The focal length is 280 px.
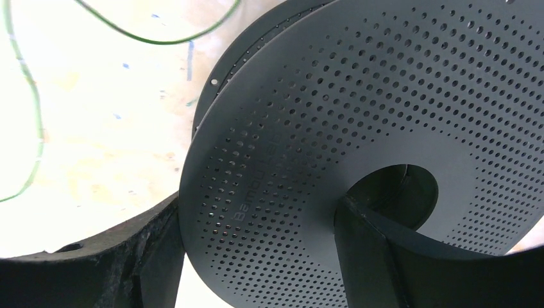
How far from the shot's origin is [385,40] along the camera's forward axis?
0.304 feet

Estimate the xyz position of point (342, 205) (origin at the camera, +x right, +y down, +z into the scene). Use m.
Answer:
(0.031, 0.022, 0.124)

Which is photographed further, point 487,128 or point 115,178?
point 115,178

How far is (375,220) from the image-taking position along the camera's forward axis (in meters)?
0.099

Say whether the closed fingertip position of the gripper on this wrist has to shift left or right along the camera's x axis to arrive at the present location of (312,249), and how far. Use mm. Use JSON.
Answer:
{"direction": "right", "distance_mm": 23}

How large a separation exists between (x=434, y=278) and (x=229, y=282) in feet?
0.330

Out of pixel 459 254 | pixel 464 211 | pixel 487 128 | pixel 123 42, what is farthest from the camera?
pixel 123 42

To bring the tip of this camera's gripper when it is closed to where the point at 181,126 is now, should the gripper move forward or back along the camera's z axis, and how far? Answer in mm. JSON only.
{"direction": "forward", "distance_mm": 40}

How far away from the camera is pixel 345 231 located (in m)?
0.120

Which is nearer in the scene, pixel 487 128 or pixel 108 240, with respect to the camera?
pixel 108 240

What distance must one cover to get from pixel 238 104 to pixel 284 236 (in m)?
0.065

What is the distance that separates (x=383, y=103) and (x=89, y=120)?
180 mm

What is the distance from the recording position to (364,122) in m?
0.106

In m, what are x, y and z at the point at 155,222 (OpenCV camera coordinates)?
(-0.040, 0.023, 0.096)

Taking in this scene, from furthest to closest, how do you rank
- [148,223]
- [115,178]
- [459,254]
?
[115,178]
[148,223]
[459,254]

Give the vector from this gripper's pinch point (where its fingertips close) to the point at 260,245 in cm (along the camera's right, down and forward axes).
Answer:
(-0.1, 2.0, -2.3)

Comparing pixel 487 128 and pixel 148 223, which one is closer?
pixel 148 223

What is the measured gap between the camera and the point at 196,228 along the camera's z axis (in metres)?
0.117

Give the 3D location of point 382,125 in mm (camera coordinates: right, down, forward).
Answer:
(43, -12, 108)

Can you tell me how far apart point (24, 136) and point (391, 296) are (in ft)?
0.757

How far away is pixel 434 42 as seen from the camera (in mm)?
97

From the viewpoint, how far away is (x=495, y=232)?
0.497 ft

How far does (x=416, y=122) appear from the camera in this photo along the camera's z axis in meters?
0.111

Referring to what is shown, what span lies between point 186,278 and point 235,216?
0.179m

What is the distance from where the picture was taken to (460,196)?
0.438 feet

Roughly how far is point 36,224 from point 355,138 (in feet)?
0.822

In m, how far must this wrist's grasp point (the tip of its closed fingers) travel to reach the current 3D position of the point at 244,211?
0.033
